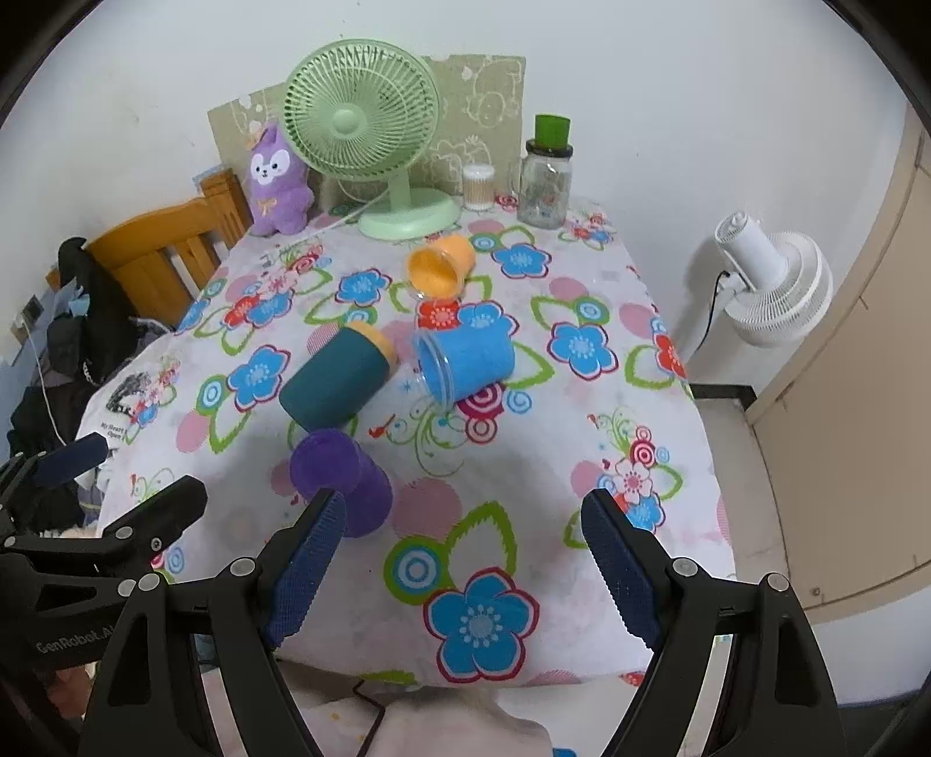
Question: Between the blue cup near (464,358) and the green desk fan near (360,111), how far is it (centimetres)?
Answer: roughly 33.0 centimetres

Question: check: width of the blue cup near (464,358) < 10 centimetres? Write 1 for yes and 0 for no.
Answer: 1

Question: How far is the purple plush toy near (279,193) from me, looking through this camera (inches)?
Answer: That's 19.6 inches.

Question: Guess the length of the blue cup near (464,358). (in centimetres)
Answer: around 9.6 centimetres

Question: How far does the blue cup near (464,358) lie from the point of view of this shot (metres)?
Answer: About 0.299 metres.

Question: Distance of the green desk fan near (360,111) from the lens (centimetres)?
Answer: Estimated at 31.1 centimetres.

